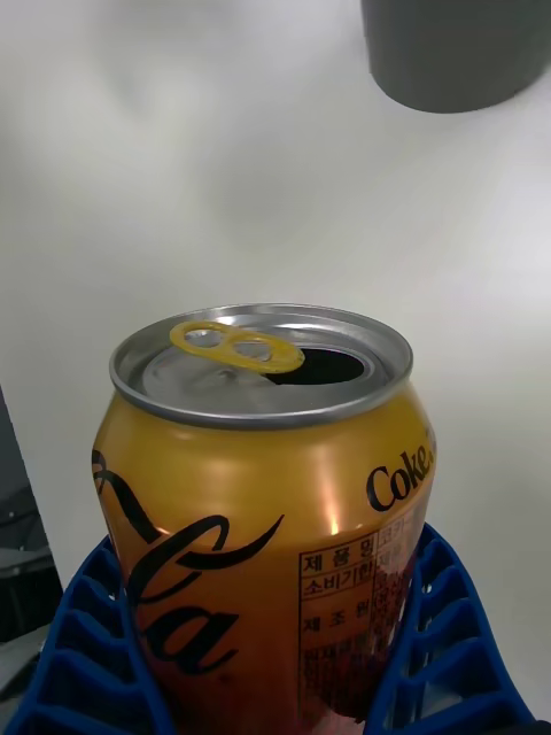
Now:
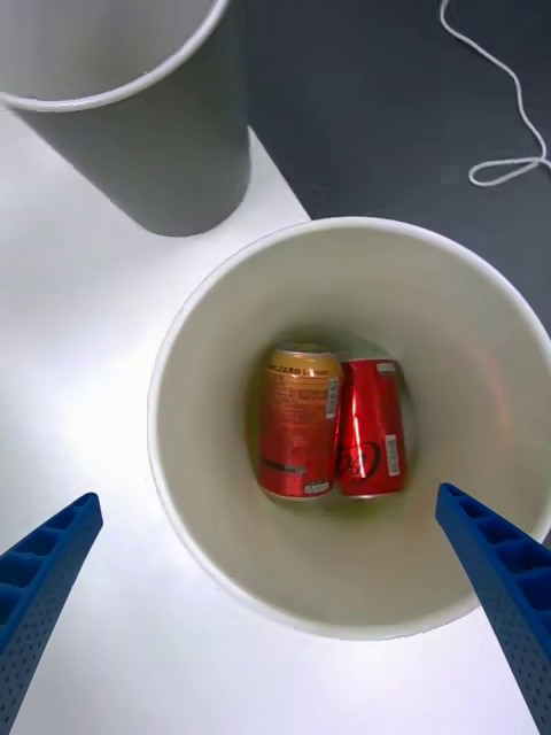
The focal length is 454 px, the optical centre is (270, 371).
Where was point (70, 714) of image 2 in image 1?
out of view
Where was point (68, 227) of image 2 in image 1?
[315, 131]
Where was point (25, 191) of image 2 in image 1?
[255, 103]
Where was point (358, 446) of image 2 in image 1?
out of view
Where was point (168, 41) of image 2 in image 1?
out of view
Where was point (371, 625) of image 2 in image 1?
out of view
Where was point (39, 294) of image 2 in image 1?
[284, 207]
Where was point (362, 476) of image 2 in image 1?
out of view
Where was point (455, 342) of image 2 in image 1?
out of view
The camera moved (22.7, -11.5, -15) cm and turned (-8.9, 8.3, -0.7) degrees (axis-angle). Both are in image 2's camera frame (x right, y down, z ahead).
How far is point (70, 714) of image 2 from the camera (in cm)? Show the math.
Match in image 1: out of view, so can't triangulate
Depth: about 42.8 cm
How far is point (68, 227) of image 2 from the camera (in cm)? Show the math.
Match in image 1: (315, 131)
Lens distortion: small
Without the rotation = (315, 131) rotated by (8.9, -8.3, 0.7) degrees = (254, 33)
Parallax in y = 33 - 227 = -194 px
Pixels from centre = 33 - 371 = -338 px
Depth = (focal length * move down - pixels from centre * move ahead) / parallax = (454 * (-11.5) - (-338) * (-15)) / (-194) = (-5221 - 5070) / (-194) = -10291 / (-194) = 53.0 cm
